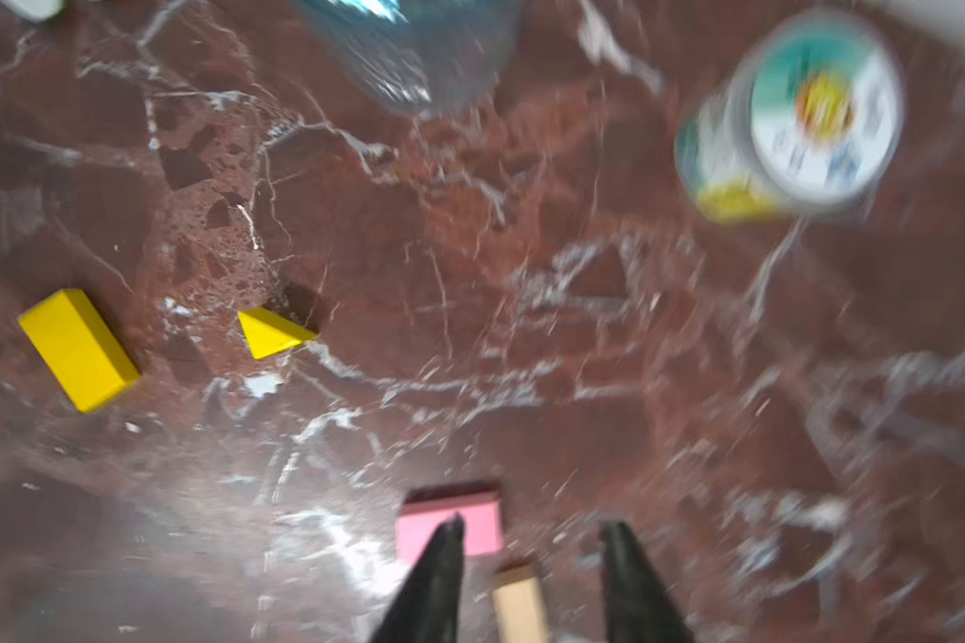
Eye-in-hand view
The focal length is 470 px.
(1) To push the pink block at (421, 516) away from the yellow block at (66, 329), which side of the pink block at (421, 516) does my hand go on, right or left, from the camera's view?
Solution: Left.
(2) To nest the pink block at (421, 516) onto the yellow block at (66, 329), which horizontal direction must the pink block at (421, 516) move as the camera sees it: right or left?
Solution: Left.
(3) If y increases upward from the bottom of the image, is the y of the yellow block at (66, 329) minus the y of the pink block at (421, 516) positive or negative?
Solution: Positive.
